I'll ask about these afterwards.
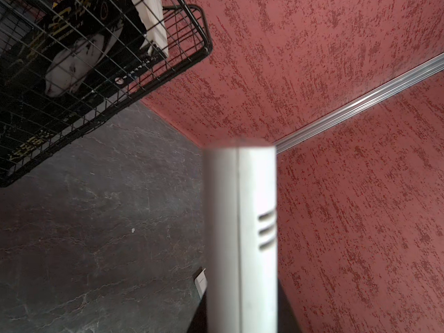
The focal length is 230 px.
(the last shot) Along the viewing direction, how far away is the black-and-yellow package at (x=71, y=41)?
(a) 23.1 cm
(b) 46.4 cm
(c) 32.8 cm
a
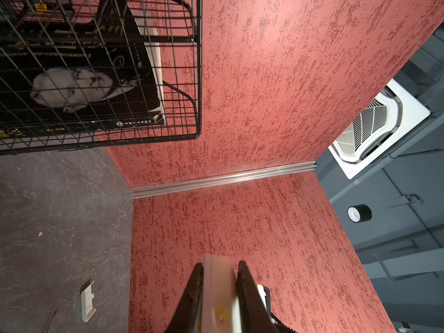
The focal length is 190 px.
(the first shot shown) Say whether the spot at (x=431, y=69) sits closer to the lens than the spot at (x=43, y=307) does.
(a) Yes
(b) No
b
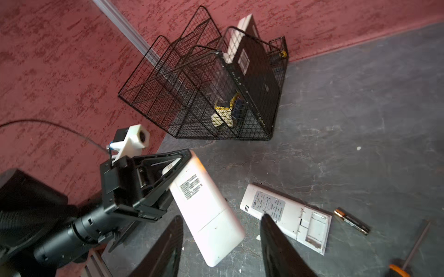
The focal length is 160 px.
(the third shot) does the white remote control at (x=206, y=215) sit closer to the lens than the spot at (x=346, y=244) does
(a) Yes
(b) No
a
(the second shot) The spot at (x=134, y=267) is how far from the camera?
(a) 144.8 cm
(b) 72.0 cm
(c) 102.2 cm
b
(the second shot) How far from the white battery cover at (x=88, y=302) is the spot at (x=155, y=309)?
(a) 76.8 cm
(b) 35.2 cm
b
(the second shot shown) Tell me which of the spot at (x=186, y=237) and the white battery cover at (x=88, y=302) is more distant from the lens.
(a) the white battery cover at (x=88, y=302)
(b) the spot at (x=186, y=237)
b
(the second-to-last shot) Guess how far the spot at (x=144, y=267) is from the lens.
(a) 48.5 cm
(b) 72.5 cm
b
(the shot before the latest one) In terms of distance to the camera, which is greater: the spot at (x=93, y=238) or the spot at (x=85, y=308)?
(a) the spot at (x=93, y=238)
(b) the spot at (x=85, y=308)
a
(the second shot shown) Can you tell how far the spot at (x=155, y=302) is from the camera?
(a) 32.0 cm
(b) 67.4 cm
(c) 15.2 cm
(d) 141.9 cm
b
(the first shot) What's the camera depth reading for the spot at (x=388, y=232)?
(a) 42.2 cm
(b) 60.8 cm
b
